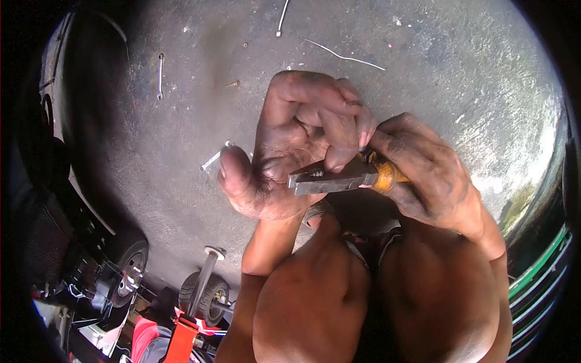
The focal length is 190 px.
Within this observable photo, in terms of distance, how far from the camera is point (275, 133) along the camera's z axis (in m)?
0.118

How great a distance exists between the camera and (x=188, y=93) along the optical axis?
0.402 metres

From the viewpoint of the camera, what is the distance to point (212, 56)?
337mm

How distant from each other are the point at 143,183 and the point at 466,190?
1.066m

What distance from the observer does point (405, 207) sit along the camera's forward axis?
5.89 inches

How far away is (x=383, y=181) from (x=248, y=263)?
26.0 cm

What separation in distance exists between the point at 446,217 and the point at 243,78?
0.452 m

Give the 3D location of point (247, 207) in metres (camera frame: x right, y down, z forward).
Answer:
(-0.031, 0.015, 0.123)

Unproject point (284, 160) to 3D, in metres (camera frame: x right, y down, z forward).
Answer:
(-0.007, -0.019, 0.135)

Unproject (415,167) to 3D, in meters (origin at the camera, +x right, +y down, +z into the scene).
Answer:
(0.089, -0.013, 0.113)

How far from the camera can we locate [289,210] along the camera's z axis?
14.9 cm

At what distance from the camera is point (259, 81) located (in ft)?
1.219

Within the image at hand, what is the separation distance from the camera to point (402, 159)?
0.119 metres

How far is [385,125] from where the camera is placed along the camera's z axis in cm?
15.9

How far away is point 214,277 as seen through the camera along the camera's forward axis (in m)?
1.087
